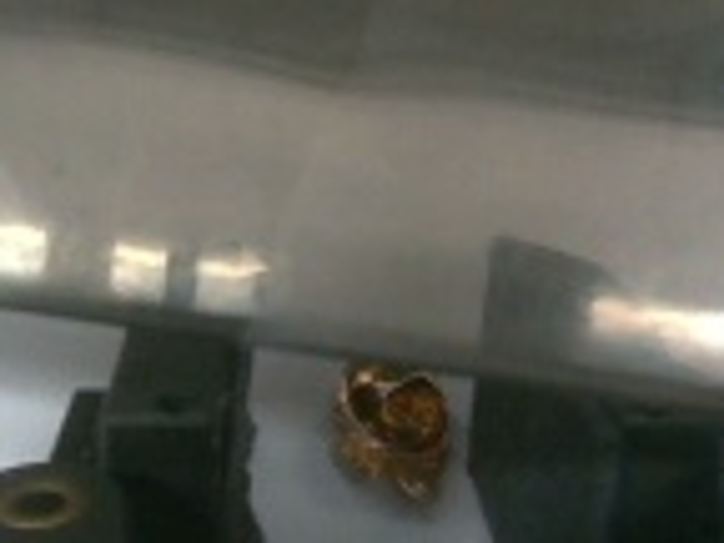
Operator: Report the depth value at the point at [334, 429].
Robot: About 11.2 centimeters
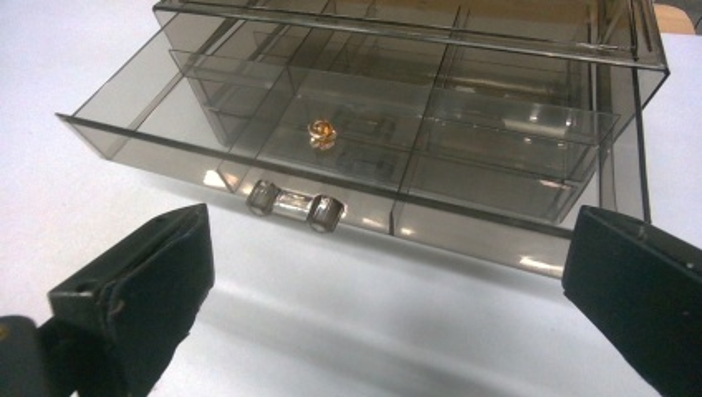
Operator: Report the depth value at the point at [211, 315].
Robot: About 19.6 centimeters
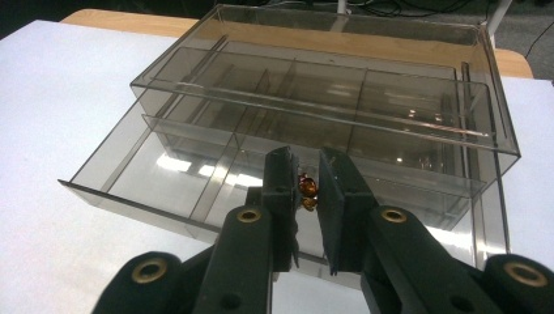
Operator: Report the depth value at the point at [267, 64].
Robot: About 21.2 centimeters
